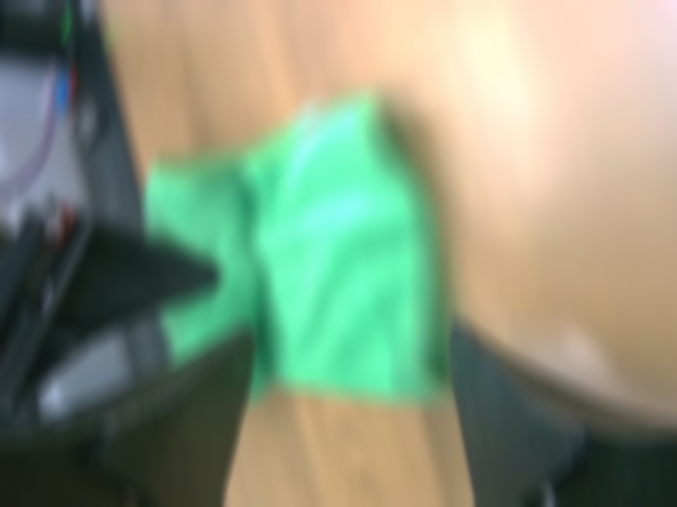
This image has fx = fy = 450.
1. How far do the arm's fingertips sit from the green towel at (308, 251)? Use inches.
The gap is 3.9 inches.
